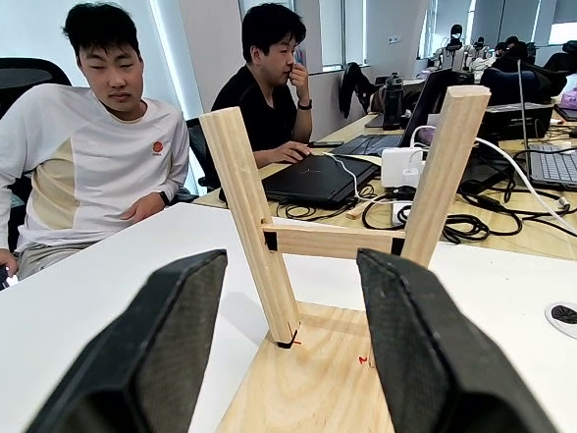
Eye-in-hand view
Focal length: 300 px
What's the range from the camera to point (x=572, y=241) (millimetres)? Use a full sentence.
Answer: Point (x=572, y=241) sits 439 mm from the camera.
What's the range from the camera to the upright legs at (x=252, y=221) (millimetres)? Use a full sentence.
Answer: The upright legs at (x=252, y=221) sits 248 mm from the camera.
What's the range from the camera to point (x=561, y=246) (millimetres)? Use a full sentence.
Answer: Point (x=561, y=246) sits 427 mm from the camera.
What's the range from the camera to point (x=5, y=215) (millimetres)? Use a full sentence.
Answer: Point (x=5, y=215) sits 844 mm from the camera.
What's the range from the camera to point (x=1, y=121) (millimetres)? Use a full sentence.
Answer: Point (x=1, y=121) sits 840 mm from the camera.
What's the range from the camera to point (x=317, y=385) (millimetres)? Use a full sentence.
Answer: Point (x=317, y=385) sits 238 mm from the camera.
